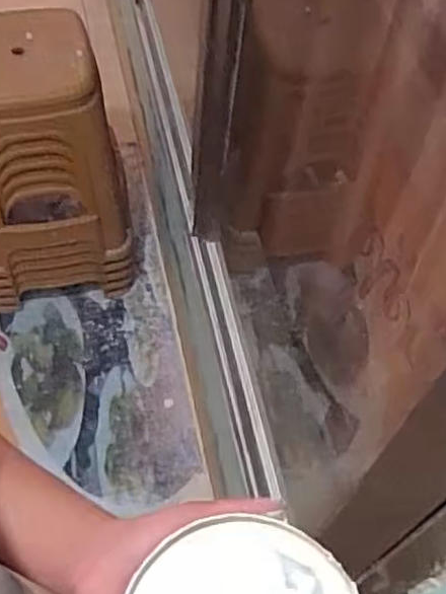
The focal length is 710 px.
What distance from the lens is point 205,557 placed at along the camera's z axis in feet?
1.414

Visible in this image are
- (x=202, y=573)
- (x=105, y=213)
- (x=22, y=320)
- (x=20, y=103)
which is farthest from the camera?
(x=22, y=320)

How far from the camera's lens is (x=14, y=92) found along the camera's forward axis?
4.245 feet

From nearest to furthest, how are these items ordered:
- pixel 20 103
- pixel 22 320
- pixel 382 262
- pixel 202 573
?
pixel 202 573, pixel 20 103, pixel 22 320, pixel 382 262

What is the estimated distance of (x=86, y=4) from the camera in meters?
2.307

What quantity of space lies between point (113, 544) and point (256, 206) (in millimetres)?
1170

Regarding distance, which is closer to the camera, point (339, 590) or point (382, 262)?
point (339, 590)

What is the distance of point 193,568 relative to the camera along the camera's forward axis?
427 millimetres

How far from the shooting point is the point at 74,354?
1.609m

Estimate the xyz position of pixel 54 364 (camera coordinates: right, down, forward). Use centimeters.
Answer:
(-38.7, 15.4, 159.8)

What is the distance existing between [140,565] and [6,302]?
128.1 centimetres

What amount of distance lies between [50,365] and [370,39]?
97.4cm

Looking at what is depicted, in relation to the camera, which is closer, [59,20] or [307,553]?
[307,553]

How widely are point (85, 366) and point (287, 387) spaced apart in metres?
0.462

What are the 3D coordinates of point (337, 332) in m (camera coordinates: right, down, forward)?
(0.256, 0.082, 1.631)

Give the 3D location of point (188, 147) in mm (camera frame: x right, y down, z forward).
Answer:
(-73, -302, 1445)

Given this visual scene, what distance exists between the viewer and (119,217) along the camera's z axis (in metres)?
1.516

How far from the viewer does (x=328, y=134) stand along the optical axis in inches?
60.72

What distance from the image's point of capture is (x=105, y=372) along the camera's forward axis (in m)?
1.589

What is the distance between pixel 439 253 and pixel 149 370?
2.462 feet

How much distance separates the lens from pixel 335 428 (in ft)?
5.149

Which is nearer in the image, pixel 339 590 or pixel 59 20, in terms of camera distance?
pixel 339 590

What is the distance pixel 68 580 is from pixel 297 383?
1.220 meters
